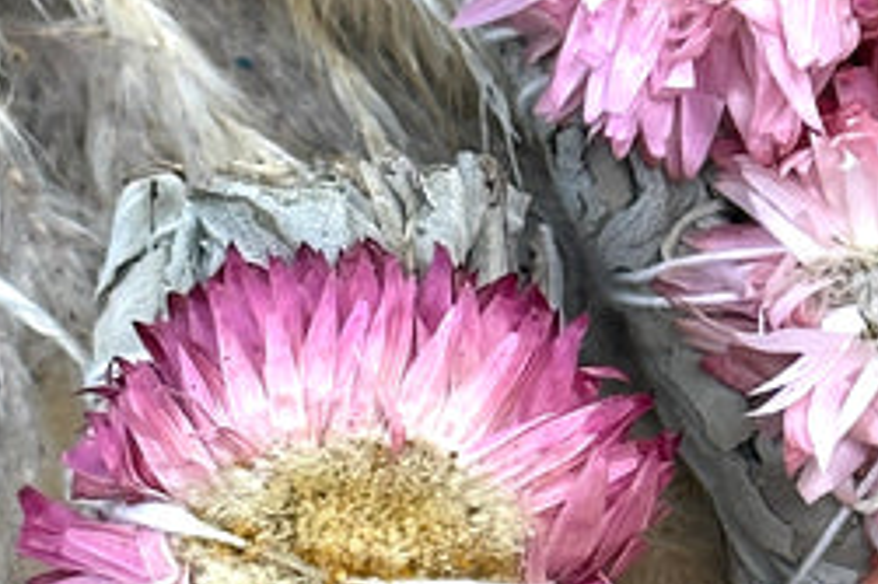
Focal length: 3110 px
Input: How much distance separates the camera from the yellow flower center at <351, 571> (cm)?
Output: Close to 20.0 centimeters.
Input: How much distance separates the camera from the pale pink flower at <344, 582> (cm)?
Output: Close to 20.0 centimeters.
